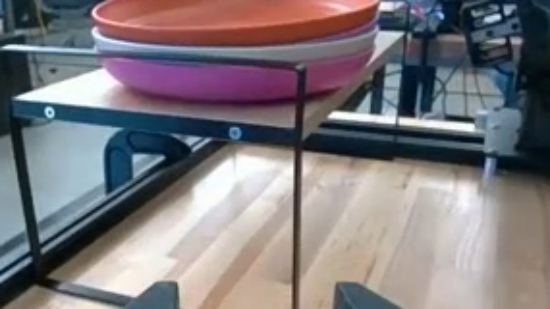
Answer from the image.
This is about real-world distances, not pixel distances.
Question: Could you work out the distance between point x=62, y=244 and point x=66, y=4? Reply in plain English.
Answer: About 4.420 metres, straight-line.

Question: Compare the depth of point x=101, y=39 and point x=188, y=267; which is closer to the camera? Reply in plain English.
Answer: Looks like point x=101, y=39.

Question: Work out how far point x=213, y=253 is from the camera's viewpoint. Reply in plain English.
Answer: 0.519 metres or so.

Question: Depth-wise, how much farther is point x=427, y=165 than point x=62, y=244? Reply in plain English.
Answer: The gap is 0.250 metres.

Question: What's the camera's distance to point x=66, y=4? Reply in plain English.
Answer: Roughly 4.532 metres.

Question: I want to know how far point x=429, y=64 is from the camera. Reply in plain English.
Answer: 1.806 metres, roughly.

